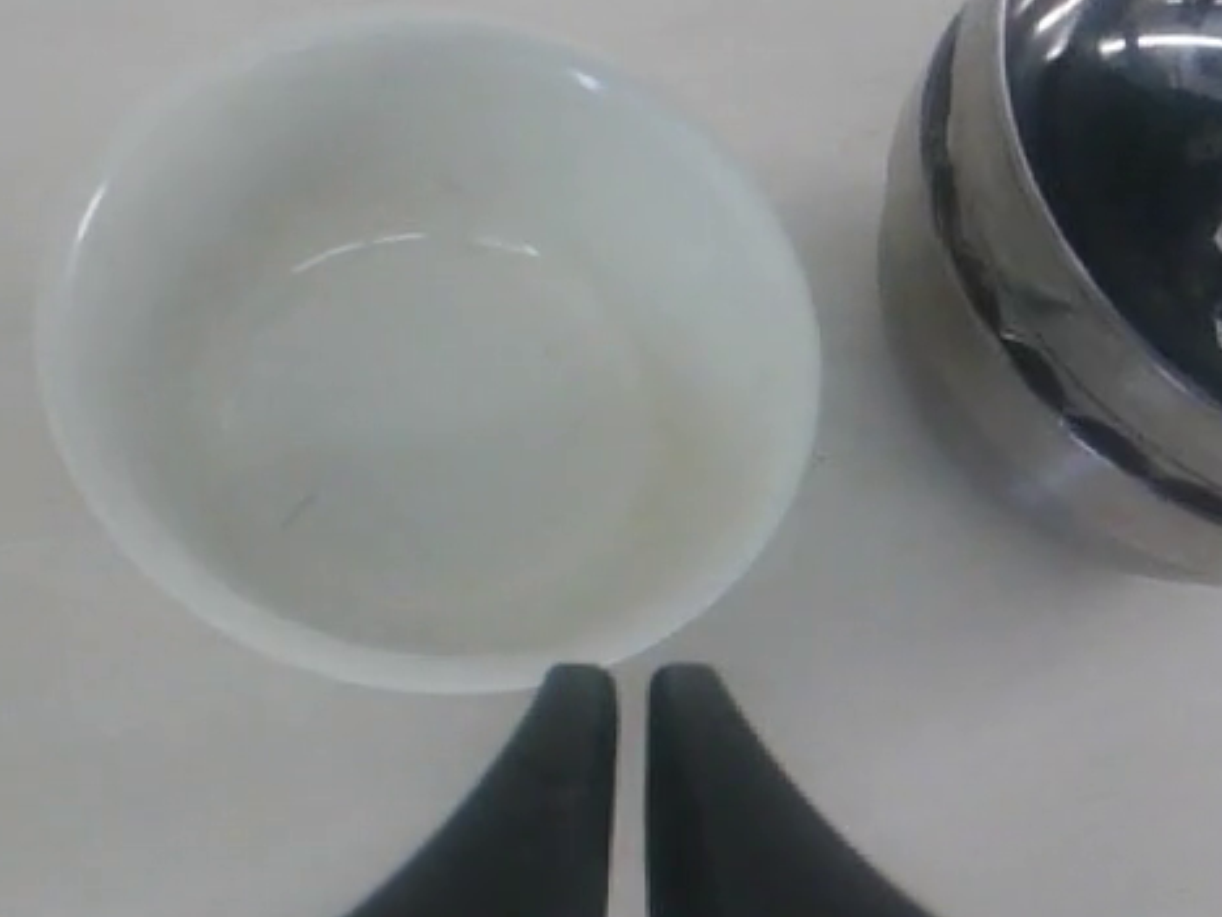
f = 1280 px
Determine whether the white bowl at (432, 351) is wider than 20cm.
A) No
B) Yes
A

